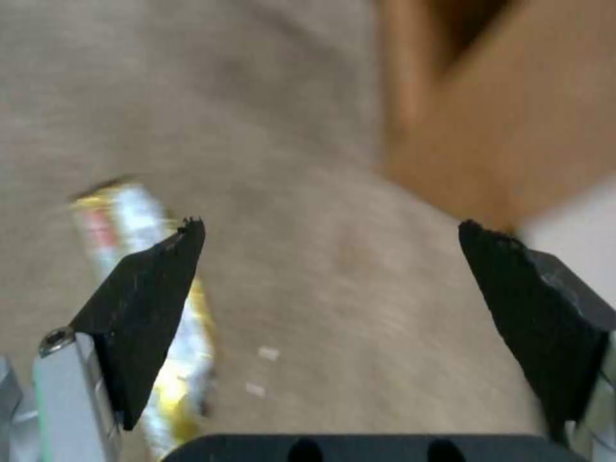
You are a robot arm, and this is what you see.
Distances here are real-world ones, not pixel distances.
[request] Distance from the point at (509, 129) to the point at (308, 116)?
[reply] 294 millimetres.
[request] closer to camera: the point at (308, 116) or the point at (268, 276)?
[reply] The point at (268, 276).
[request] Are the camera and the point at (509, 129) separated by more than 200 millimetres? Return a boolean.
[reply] True
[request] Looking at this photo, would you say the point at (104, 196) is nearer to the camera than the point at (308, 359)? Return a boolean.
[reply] True
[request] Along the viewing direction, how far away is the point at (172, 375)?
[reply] 259 millimetres.
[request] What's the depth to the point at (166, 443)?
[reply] 247 millimetres.
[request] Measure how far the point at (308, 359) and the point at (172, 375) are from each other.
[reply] 136 millimetres.
